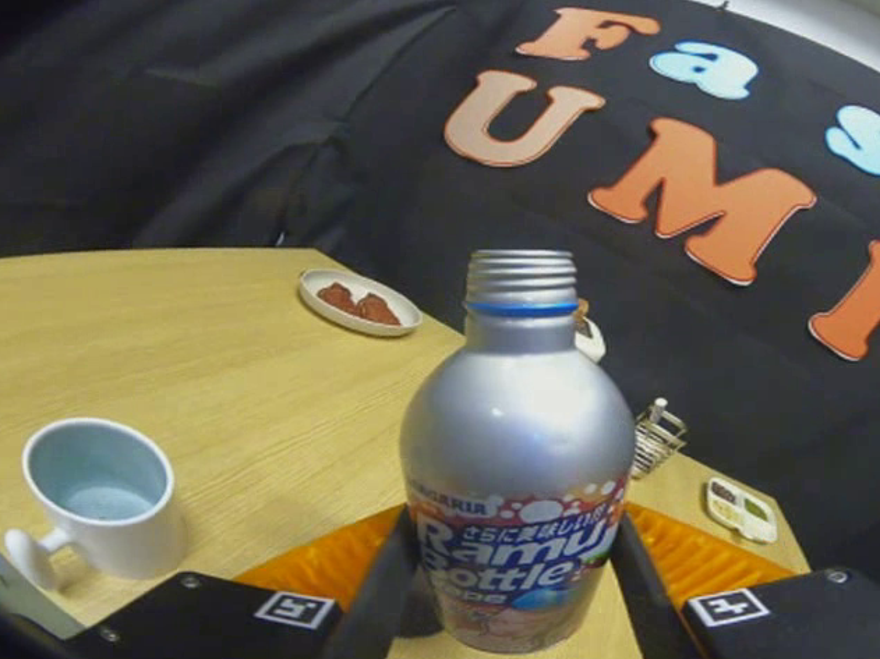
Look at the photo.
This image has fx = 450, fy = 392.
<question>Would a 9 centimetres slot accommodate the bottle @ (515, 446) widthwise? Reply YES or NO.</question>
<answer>YES</answer>
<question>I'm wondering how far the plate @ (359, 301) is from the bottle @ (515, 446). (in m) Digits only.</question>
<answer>0.673</answer>
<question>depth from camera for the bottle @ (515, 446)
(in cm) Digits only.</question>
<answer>10.0</answer>
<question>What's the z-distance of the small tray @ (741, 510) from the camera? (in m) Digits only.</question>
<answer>0.633</answer>
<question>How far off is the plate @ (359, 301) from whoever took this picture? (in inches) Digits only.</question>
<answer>28.3</answer>
